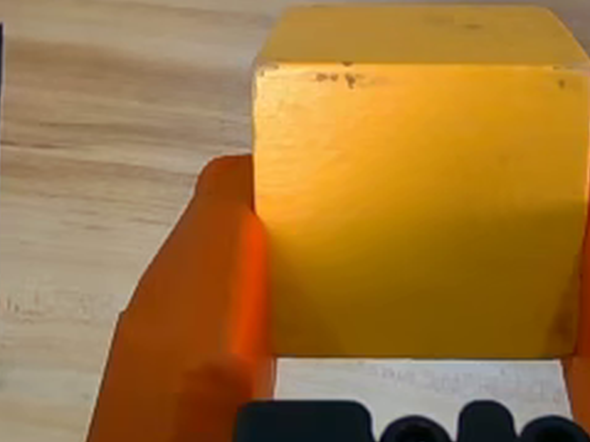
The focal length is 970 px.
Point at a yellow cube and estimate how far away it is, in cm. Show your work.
Location: (420, 129)
Endpoints: (255, 181), (588, 181)
Apparent size = 588 - 255 = 333 px
Actual size ≈ 4.3 cm
Depth = focal length * actual size / apparent size = 970 * 4.3 / 333 = 12.5 cm
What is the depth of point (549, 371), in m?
0.258
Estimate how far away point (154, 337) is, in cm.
10.6
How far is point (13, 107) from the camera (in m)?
0.278
